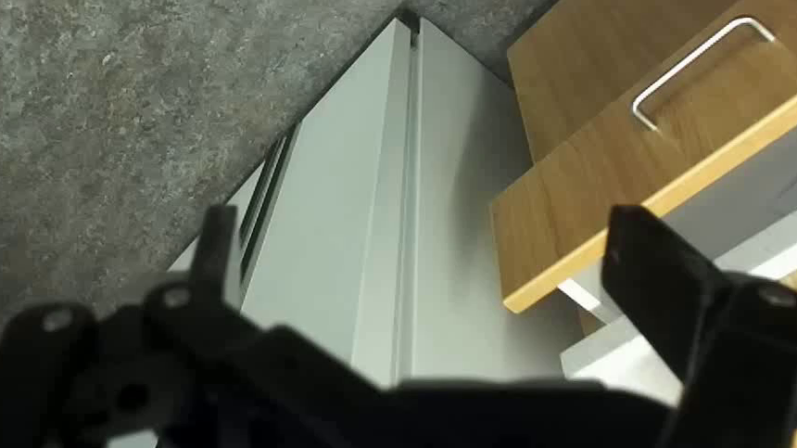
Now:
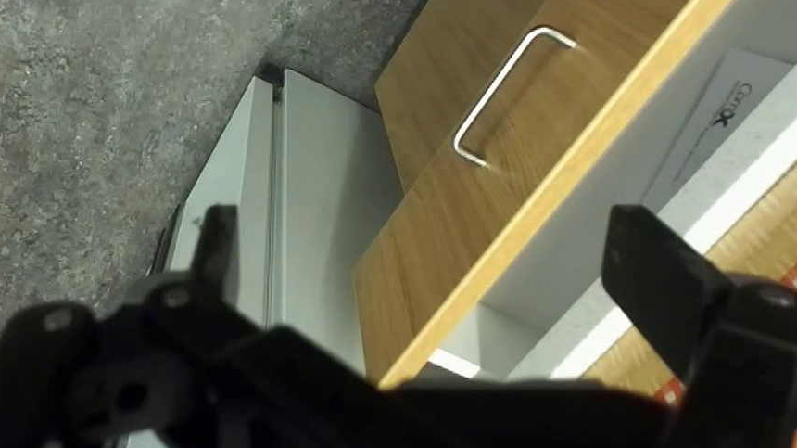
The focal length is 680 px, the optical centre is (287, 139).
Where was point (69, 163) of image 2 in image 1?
[198, 64]
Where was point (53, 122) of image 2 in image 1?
[193, 23]
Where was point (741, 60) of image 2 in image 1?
out of view
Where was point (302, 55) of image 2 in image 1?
[440, 7]
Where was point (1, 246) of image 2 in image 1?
[120, 126]
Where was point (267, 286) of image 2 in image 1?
[403, 201]
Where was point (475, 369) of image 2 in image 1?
[596, 303]
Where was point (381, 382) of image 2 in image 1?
[516, 292]
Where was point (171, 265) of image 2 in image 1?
[286, 174]
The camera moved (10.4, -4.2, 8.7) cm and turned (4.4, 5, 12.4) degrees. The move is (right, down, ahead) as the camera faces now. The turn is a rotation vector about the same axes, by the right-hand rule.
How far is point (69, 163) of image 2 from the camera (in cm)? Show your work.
Same point in image 1: (198, 64)
Lens distortion: small
Corrected for the turn = (198, 64) rotated by (-4.4, -5, -12.4) degrees = (129, 143)
Parallax in x = 129 − 69 = 60 px
Pixels from centre = 129 − 287 = -158 px
Depth = (focal length × move right − pixels from centre × move ahead) ÷ parallax = (680 × 10.4 − (-158) × 8.7) ÷ 60 = (7072 − (-1374.6)) ÷ 60 = 8446.6 ÷ 60 = 140.8 cm
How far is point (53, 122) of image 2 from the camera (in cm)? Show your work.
Same point in image 1: (193, 23)
Lens distortion: small
Corrected for the turn = (193, 23) rotated by (-4.4, -5, -12.4) degrees = (116, 104)
Parallax in x = 116 − 53 = 63 px
Pixels from centre = 116 − 287 = -171 px
Depth = (focal length × move right − pixels from centre × move ahead) ÷ parallax = (680 × 10.4 − (-171) × 8.7) ÷ 63 = (7072 − (-1487.7)) ÷ 63 = 8559.7 ÷ 63 = 135.9 cm
